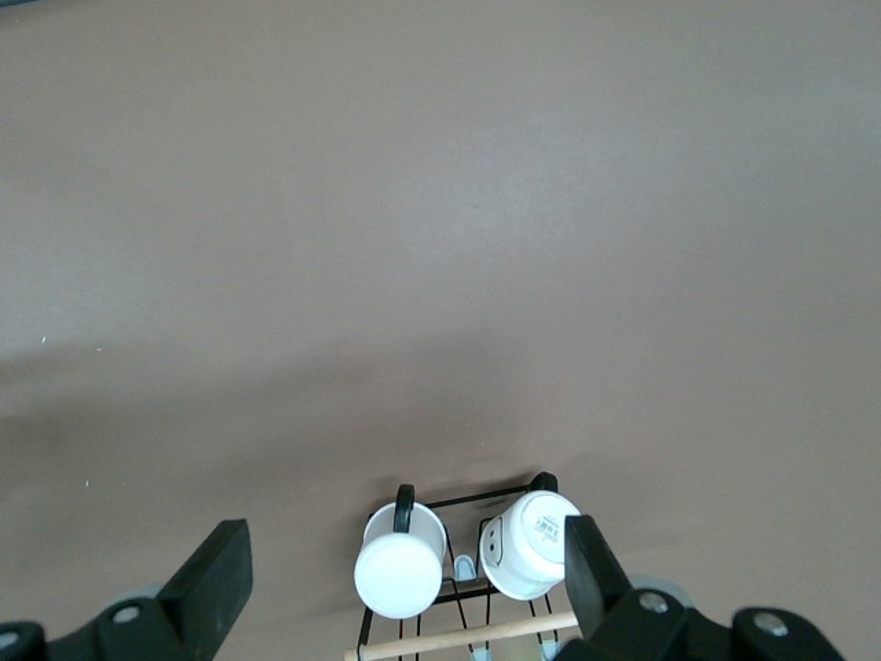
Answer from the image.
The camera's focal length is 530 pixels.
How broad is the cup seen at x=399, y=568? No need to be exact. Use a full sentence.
A grasp on the cup seen at x=399, y=568 requires a jaw opening of about 79 millimeters.
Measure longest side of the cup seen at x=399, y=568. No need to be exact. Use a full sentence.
The length of the cup seen at x=399, y=568 is about 114 millimeters.
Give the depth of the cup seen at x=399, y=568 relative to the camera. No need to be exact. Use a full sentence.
Measured from the camera, the cup seen at x=399, y=568 is 510 millimeters away.
